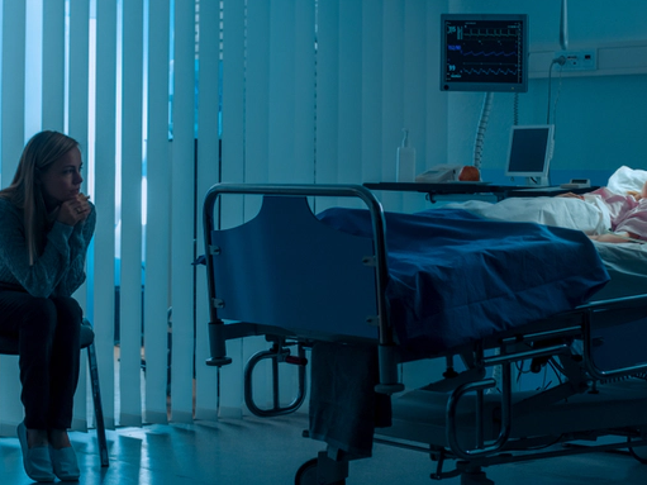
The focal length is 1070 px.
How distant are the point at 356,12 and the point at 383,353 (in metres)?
2.29

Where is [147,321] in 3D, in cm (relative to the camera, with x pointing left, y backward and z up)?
(61, -373, -27)

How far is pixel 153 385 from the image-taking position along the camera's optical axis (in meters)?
3.73

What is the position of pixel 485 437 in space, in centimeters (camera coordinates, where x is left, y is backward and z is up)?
(-37, -244, -45)

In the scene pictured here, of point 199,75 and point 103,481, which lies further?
point 199,75

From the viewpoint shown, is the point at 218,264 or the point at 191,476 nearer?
the point at 218,264

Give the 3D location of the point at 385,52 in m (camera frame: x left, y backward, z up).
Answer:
(-0.24, -4.16, 0.74)

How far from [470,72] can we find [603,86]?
53cm

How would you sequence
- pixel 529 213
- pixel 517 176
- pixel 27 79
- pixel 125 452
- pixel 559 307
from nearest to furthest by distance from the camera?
pixel 559 307
pixel 529 213
pixel 125 452
pixel 517 176
pixel 27 79

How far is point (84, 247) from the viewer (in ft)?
10.5

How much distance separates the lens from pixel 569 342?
239 centimetres

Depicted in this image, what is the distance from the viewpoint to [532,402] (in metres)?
2.43

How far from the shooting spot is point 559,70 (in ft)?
13.0

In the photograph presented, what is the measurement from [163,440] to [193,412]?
1.38ft

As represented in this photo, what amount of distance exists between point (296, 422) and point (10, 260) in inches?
51.8

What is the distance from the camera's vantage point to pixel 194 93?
378cm

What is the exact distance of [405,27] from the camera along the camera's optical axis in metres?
4.21

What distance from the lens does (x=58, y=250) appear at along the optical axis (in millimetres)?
3062

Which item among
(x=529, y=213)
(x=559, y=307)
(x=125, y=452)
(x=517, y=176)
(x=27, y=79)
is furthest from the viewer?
(x=27, y=79)

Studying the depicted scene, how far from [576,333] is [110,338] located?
1.80 m

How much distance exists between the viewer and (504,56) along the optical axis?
3.74 meters

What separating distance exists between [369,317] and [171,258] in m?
1.79

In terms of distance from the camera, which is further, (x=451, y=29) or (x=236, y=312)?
(x=451, y=29)
